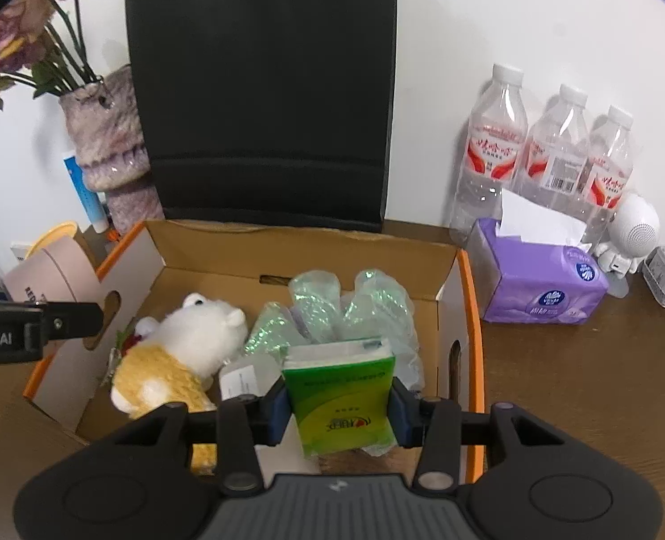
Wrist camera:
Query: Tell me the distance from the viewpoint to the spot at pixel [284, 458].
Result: 156 mm
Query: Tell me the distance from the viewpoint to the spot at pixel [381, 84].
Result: 224 mm
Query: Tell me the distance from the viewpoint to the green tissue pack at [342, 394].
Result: 128 mm
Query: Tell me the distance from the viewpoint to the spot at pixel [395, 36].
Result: 206 mm
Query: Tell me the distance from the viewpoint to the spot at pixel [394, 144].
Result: 382 mm
